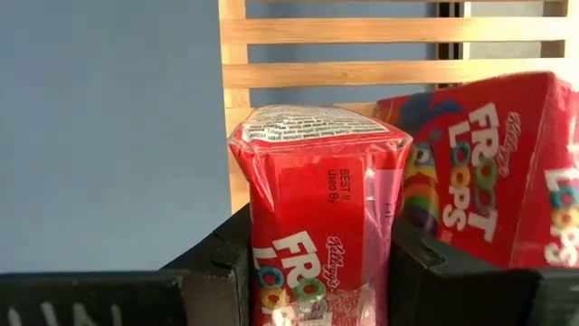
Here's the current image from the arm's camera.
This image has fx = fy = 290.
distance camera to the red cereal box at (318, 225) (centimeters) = 7.0
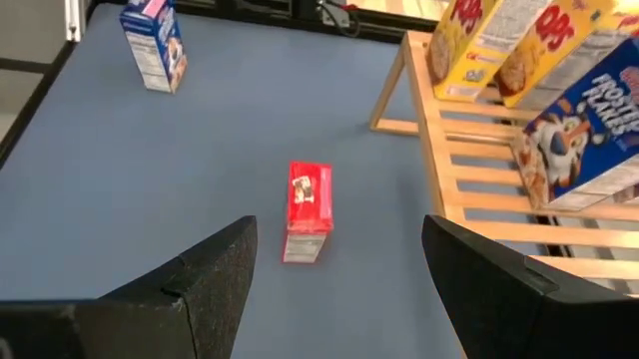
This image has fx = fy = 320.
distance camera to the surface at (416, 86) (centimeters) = 33.9
